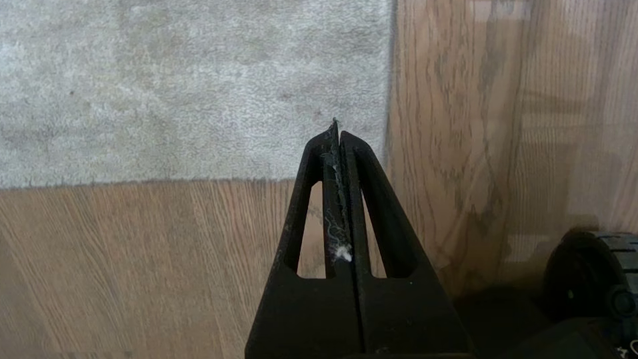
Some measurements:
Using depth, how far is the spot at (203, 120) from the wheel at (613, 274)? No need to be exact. 45 centimeters
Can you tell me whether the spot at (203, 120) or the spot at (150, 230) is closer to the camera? the spot at (203, 120)
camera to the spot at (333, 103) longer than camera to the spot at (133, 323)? no
